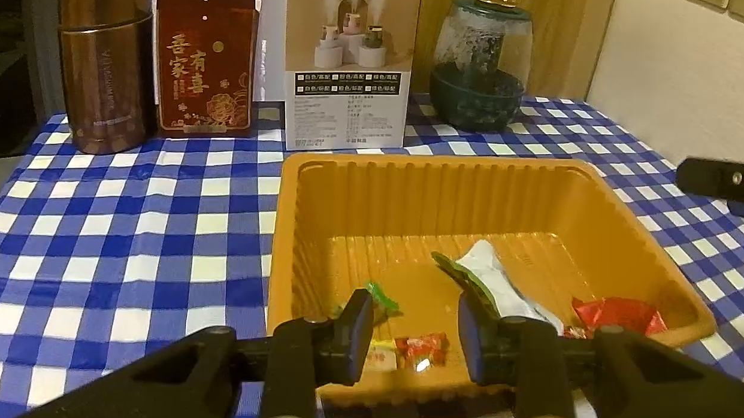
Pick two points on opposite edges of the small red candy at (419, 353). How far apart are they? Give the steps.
Actual size: about 3.1 cm
Opposite edges: (397, 356), (447, 350)
Apparent size = sqrt((447 - 397)^2 + (356 - 350)^2) = 50 px
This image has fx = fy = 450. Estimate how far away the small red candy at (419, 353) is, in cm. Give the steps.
Depth = focal length * actual size / apparent size = 450 * 3.1 / 50 = 27.9 cm
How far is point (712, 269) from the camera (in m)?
0.40
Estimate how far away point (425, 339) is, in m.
0.27
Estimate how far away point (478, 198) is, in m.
0.38
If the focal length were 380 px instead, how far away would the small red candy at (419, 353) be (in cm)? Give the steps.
Depth = focal length * actual size / apparent size = 380 * 3.1 / 50 = 23.6 cm
